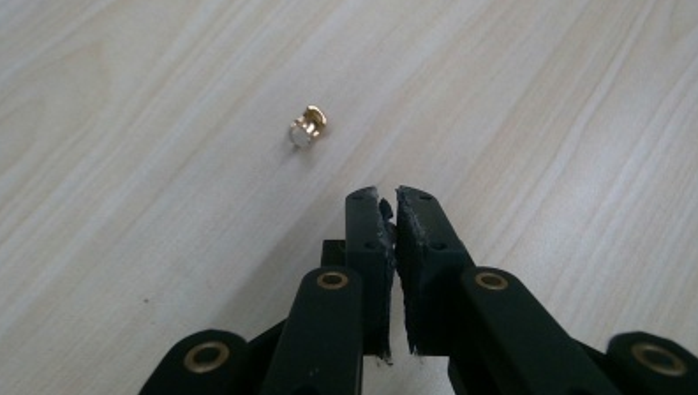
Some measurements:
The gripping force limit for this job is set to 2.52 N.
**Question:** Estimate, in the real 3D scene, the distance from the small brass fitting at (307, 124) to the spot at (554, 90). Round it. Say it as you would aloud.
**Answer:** ten centimetres

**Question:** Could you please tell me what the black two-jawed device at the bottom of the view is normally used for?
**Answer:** Gripping and picking up objects

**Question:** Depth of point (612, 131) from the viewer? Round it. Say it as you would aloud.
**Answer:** fourteen centimetres

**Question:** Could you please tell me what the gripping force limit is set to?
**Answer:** 2.52 N

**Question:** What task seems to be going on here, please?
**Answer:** Possibly reaching to pick up a small object

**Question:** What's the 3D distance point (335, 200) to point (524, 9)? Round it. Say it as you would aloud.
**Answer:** eleven centimetres

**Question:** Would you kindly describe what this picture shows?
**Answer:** A black gripper with its jaws nearly closed is above a pale wood-grain surface, with a small shiny gold-coloured metal piece lying ahead of it.

